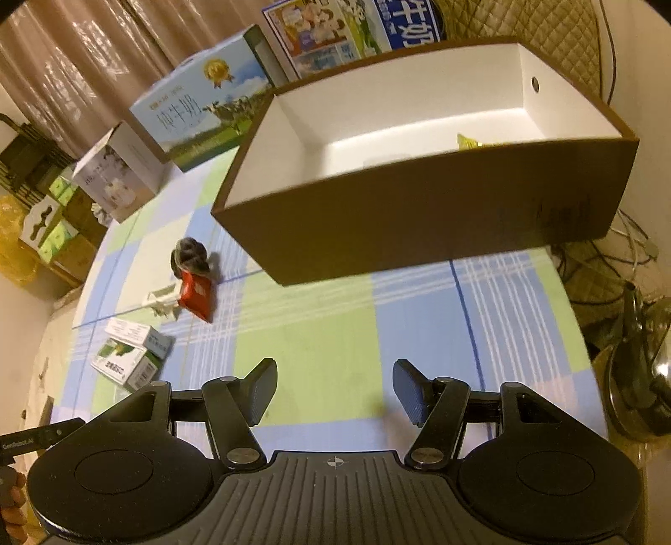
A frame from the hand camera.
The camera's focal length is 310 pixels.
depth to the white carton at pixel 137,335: 32.9 centimeters
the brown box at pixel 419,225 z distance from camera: 23.3 centimeters
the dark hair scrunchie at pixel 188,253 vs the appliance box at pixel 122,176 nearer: The dark hair scrunchie
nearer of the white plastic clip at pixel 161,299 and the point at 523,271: The point at 523,271
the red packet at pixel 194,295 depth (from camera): 33.5 centimeters
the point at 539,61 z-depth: 22.3 centimeters
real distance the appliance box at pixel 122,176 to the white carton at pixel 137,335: 42.5 centimeters
